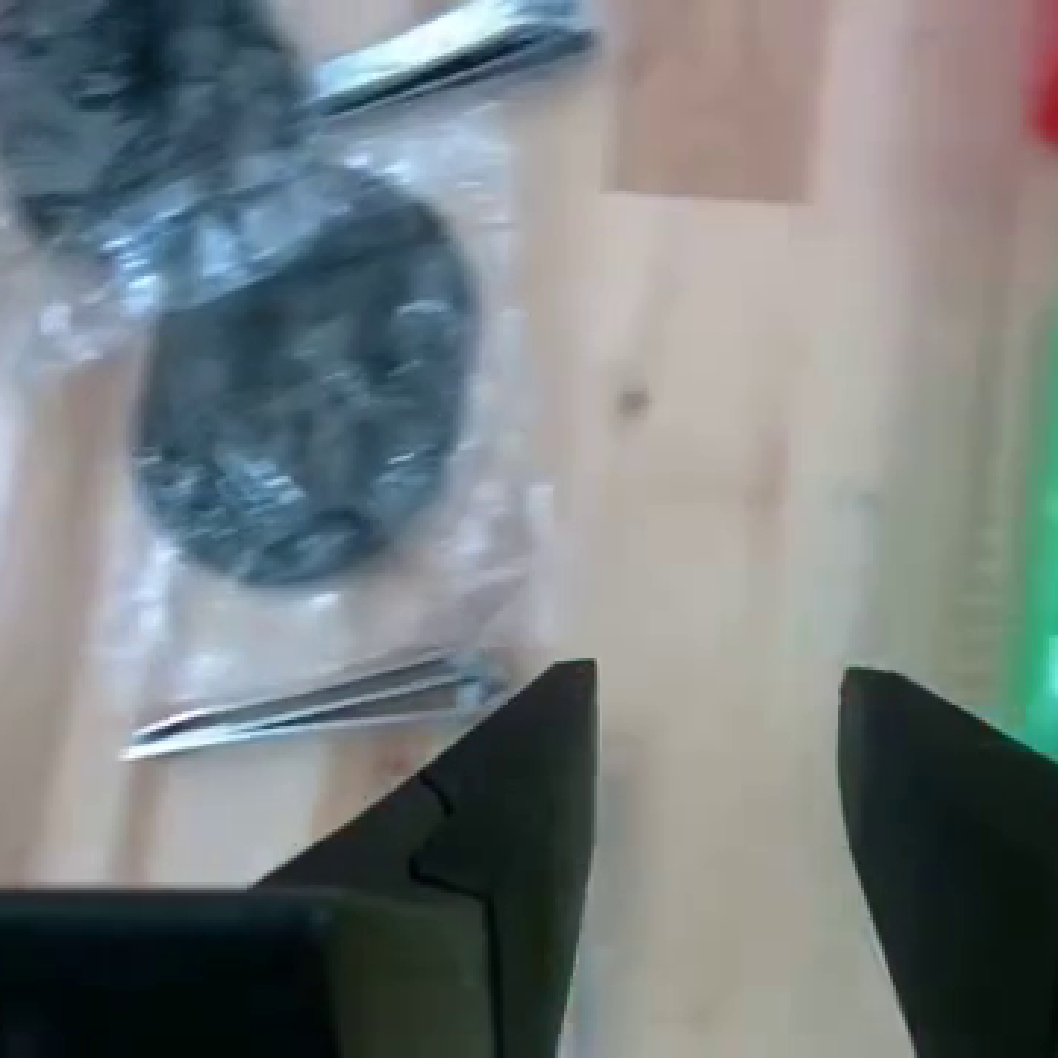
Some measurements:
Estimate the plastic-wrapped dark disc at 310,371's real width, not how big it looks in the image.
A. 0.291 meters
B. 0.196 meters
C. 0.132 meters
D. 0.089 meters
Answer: D
